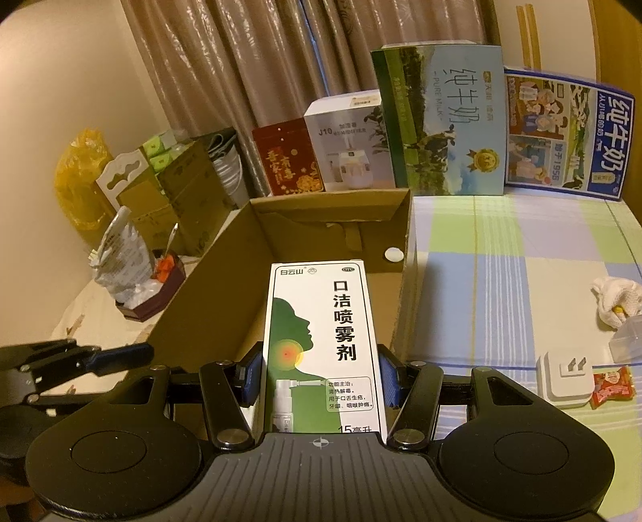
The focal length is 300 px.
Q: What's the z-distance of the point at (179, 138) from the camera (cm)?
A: 116.9
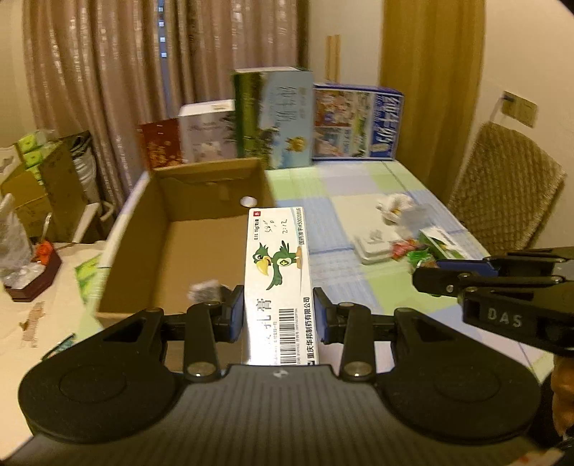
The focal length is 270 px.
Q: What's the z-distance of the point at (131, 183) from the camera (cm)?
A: 154.6
